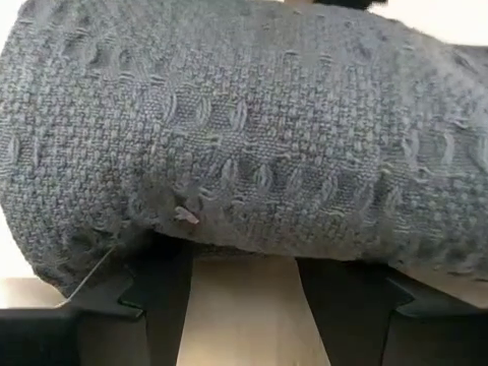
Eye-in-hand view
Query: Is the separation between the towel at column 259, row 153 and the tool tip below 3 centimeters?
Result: Nope.
